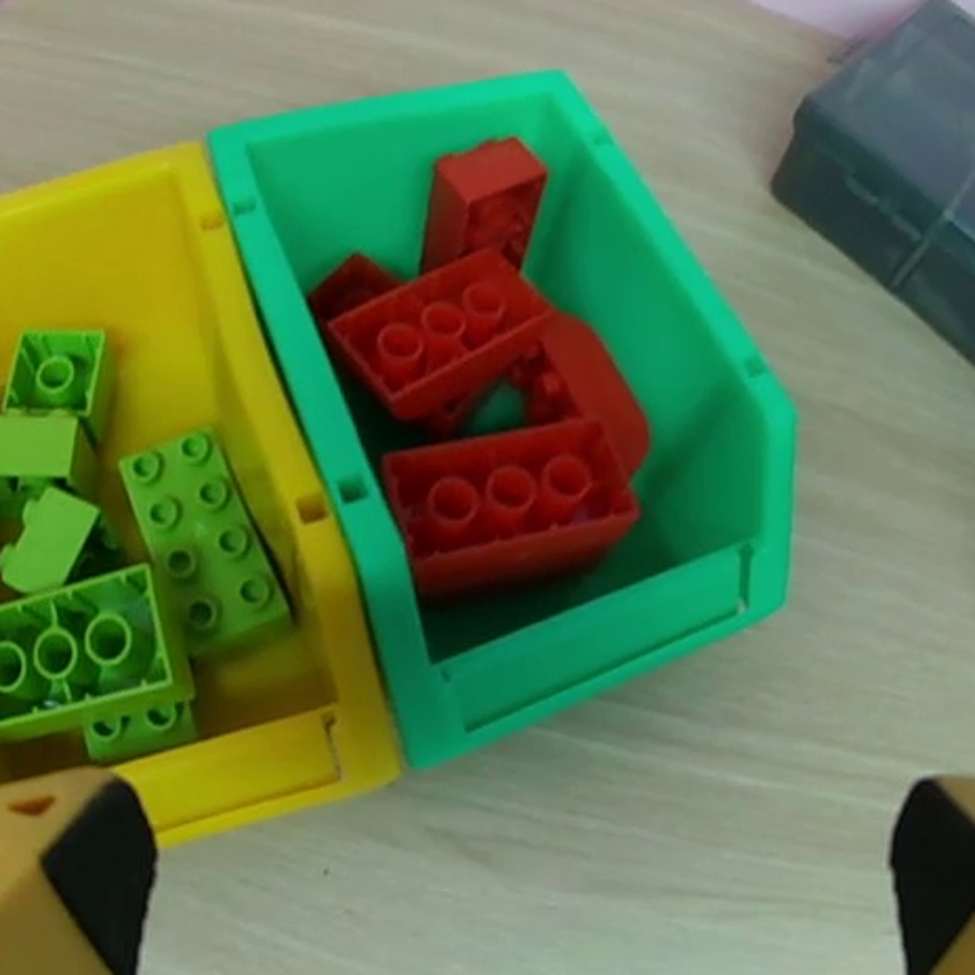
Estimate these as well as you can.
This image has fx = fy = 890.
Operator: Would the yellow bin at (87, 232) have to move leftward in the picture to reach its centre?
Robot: no
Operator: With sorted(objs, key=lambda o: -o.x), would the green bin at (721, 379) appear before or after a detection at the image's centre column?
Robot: before
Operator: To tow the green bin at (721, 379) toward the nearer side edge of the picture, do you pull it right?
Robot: yes
